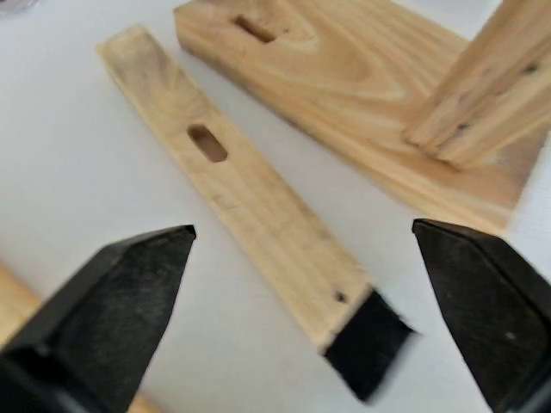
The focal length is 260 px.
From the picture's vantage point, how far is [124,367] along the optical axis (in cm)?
6.0

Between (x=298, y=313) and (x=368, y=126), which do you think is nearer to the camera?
(x=298, y=313)

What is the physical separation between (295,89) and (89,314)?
0.538 ft

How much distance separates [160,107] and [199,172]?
2.10 inches

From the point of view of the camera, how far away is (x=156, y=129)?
0.510 feet

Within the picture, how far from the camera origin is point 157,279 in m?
0.074

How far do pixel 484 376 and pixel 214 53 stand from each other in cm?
21.9

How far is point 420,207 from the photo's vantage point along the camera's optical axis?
15.9 centimetres

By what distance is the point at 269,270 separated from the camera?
0.124 meters

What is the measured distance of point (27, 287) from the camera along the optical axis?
0.422 ft

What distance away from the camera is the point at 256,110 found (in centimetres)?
18.7

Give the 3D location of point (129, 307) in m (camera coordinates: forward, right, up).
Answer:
(0.064, -0.039, -0.022)

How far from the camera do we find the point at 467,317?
0.226ft

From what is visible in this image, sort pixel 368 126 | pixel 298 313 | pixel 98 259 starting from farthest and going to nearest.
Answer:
pixel 368 126 > pixel 298 313 > pixel 98 259

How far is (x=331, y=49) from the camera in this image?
0.187 metres

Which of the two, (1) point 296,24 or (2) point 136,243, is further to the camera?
(1) point 296,24

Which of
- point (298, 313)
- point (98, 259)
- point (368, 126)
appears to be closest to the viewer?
point (98, 259)

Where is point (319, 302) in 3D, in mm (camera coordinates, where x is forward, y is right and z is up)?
(119, 13, -38)

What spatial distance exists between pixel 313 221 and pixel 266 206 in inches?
1.05

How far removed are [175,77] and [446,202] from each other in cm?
18.4

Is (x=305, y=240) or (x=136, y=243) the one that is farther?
(x=305, y=240)

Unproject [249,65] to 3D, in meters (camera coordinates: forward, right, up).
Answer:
(0.177, -0.028, 0.104)
